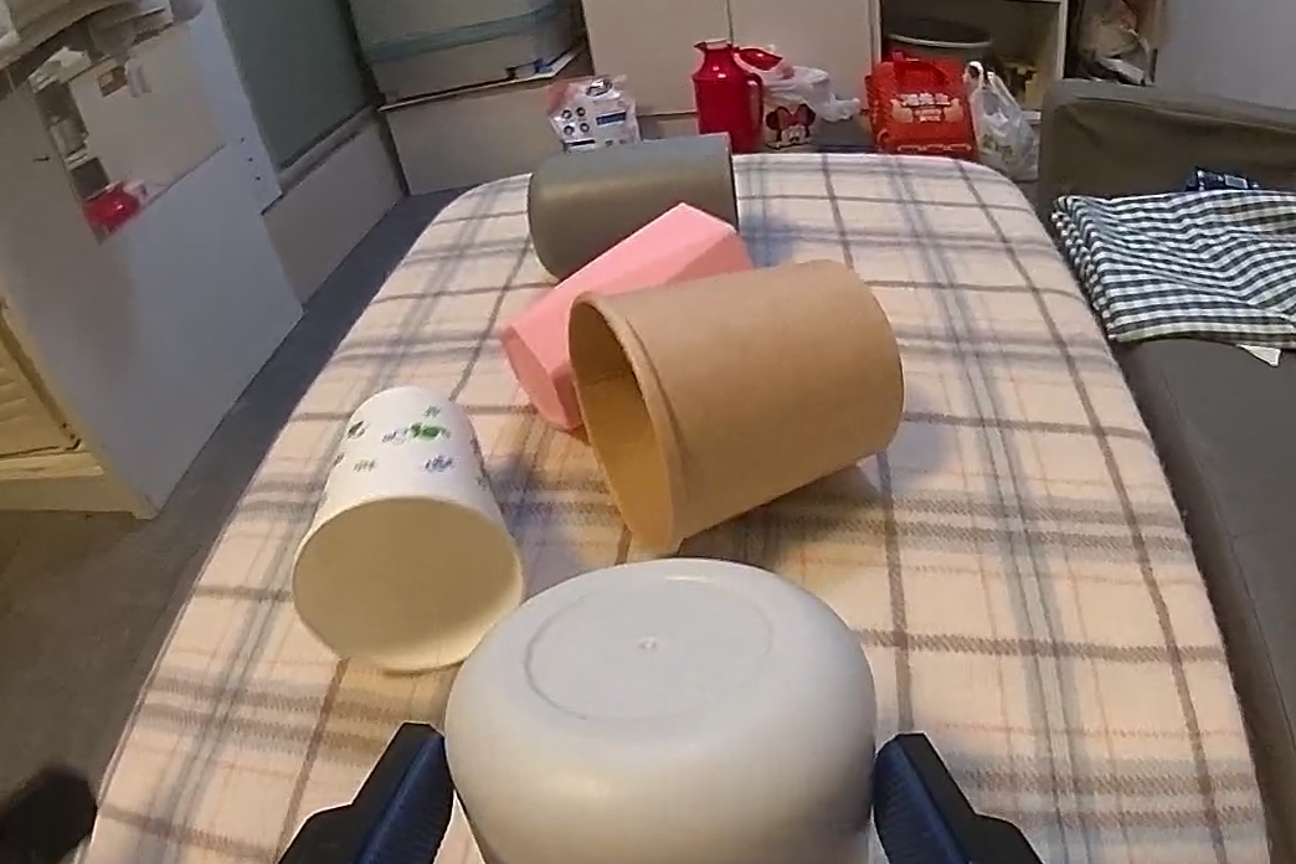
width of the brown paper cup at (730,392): 7.0 centimeters.
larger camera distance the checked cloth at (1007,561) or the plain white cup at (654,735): The checked cloth.
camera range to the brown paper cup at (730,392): 21.0 centimeters.
